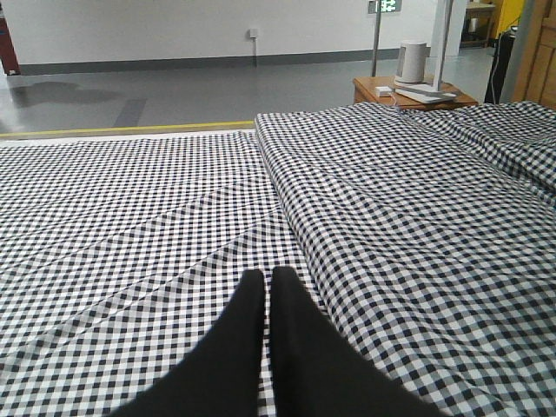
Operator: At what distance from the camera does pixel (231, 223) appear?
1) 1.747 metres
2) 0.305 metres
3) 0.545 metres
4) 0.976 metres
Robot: 4
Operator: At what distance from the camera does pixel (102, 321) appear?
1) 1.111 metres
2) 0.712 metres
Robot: 2
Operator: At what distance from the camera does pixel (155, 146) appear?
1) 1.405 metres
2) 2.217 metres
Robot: 1
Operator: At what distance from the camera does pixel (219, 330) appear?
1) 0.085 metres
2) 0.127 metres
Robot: 1
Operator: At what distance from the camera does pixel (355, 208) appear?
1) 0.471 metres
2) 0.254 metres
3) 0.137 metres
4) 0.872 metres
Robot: 4
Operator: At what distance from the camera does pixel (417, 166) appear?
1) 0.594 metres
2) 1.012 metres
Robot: 2
